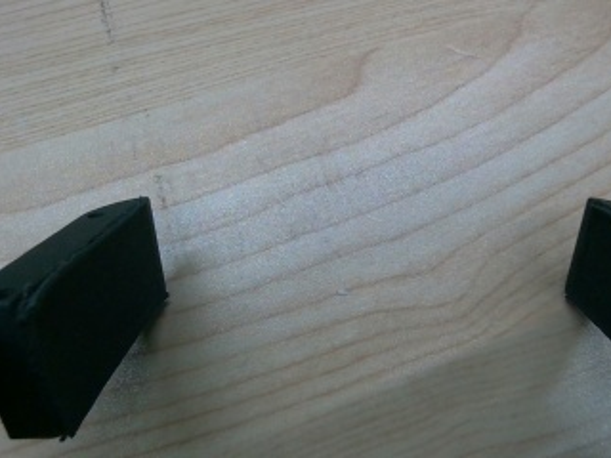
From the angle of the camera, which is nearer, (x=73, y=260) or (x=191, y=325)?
(x=73, y=260)

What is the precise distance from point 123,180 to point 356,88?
0.237ft

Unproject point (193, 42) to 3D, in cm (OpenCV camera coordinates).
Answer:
(-3.5, -5.8, 13.3)

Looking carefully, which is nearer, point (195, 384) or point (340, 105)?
point (195, 384)

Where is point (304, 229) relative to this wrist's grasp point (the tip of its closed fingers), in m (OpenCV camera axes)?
(-0.014, 0.005, 0.006)

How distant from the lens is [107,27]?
136 millimetres

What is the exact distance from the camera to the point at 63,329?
63 mm

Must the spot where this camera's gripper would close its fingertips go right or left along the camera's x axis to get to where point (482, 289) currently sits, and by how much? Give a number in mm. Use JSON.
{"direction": "right", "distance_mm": 33}

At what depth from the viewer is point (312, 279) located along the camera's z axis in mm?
108

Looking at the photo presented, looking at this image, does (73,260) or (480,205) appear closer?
(73,260)

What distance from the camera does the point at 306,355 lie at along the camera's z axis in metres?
0.103

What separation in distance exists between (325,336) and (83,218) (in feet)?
0.195

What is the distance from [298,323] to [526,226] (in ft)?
0.222

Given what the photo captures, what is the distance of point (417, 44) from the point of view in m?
0.130

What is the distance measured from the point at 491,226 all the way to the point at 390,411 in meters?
0.056

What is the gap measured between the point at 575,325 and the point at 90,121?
0.476ft

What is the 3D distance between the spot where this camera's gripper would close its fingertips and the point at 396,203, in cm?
1.4

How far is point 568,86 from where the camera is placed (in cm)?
12.3

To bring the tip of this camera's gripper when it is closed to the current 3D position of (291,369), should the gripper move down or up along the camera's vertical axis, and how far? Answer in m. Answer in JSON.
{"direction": "down", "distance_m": 0.039}

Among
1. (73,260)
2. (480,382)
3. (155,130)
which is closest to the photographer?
(73,260)

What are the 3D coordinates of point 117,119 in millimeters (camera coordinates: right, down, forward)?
(-54, -32, 125)

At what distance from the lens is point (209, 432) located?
0.099m

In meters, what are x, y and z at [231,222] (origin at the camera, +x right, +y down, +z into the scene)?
(-0.020, -0.002, 0.114)

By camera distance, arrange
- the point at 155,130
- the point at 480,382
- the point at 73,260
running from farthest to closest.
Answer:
the point at 155,130 → the point at 480,382 → the point at 73,260

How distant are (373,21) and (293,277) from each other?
0.088 meters

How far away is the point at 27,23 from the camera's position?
138mm

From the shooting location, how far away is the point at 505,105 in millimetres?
122
